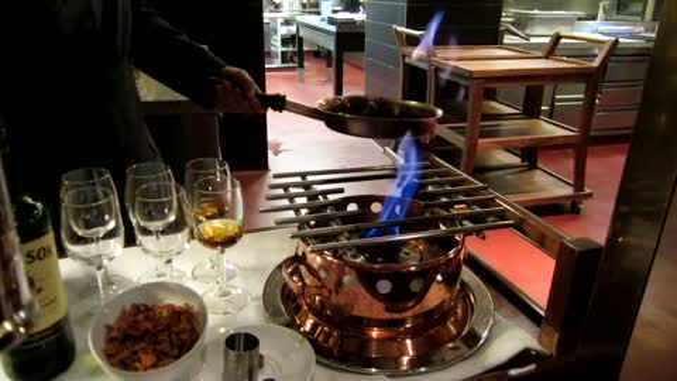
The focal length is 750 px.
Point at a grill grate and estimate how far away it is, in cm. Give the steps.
Pixel: (430, 195)
Edge pixels: (264, 206), (504, 209)
Apparent size = √((504 − 264)² + (209 − 206)²) = 240 px
Actual size ≈ 35.6 cm
Depth = focal length × actual size / apparent size = 750 × 35.6 / 240 = 111.2 cm
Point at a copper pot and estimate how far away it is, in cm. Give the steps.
Pixel: (380, 278)
Edge pixels: (285, 281), (460, 274)
Apparent size = √((460 − 285)² + (281 − 274)²) = 175 px
Actual size ≈ 23.2 cm
Depth = focal length × actual size / apparent size = 750 × 23.2 / 175 = 99.4 cm
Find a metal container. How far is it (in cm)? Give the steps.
Pixel: (545, 21)
Edge pixels: (512, 23), (581, 14)
Apparent size = √((581 − 512)² + (23 − 14)²) = 70 px
Actual size ≈ 39.6 cm
Depth = focal length × actual size / apparent size = 750 × 39.6 / 70 = 424.3 cm
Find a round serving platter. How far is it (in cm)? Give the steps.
Pixel: (401, 364)
Edge pixels: (268, 316), (488, 333)
Apparent size = √((488 − 268)² + (333 − 316)²) = 221 px
Actual size ≈ 30.7 cm
Depth = focal length × actual size / apparent size = 750 × 30.7 / 221 = 104.2 cm
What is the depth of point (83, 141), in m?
1.394
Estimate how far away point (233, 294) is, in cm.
109.8
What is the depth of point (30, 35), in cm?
127.4
